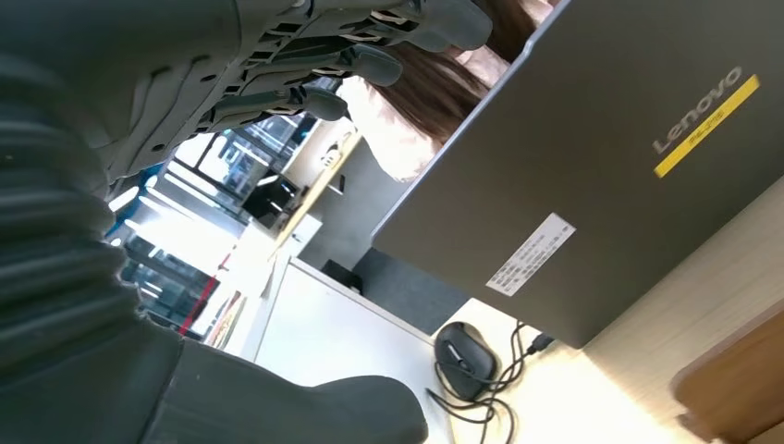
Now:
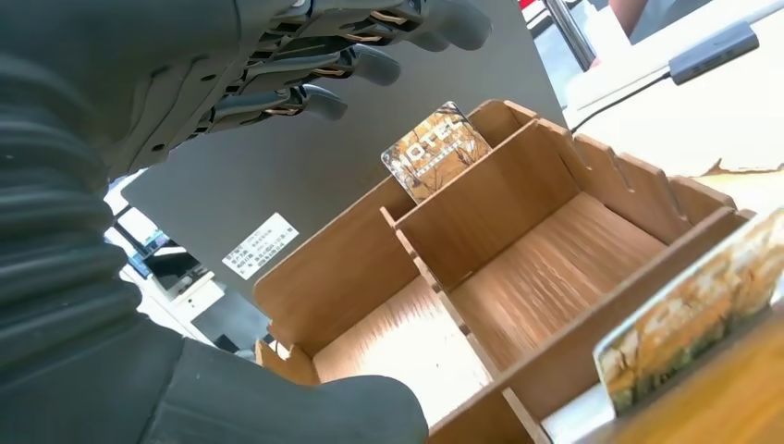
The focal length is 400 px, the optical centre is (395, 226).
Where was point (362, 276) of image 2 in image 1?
out of view
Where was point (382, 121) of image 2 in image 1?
[707, 45]
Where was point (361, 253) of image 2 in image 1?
out of view
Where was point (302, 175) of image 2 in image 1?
[589, 156]
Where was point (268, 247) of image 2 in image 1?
[538, 255]
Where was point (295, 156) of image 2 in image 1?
[582, 133]
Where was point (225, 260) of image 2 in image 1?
[489, 282]
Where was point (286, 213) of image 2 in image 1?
[562, 210]
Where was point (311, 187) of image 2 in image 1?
[597, 169]
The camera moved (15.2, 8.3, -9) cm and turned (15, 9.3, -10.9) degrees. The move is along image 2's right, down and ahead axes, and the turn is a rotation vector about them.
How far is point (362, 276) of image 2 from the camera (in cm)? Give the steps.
Match in image 1: out of view, so can't triangulate
Estimated depth ≈ 24.3 cm
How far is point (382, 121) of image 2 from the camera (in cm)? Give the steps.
Match in image 1: (707, 45)
Lens distortion: small
Without the rotation = (707, 45) rotated by (-15, -9.3, 10.9) degrees = (614, 217)
Disparity in x = 614 - 382 = 232 px
Pixels from centre = 614 - 395 = 219 px
Depth = (focal length * move right - pixels from centre * move ahead) / disparity = (400 * 15.2 - 219 * (-9)) / 232 = (6080 - (-1971)) / 232 = 8051 / 232 = 34.7 cm
